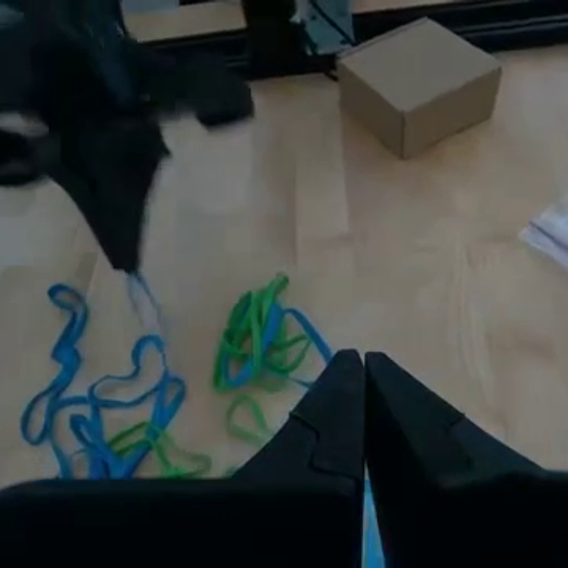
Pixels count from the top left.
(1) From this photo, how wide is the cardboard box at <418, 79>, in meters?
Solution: ~0.126 meters.
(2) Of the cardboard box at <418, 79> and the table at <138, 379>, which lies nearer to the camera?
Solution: The table.
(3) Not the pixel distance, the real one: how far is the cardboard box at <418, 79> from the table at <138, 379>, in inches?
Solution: ~13.1 inches.
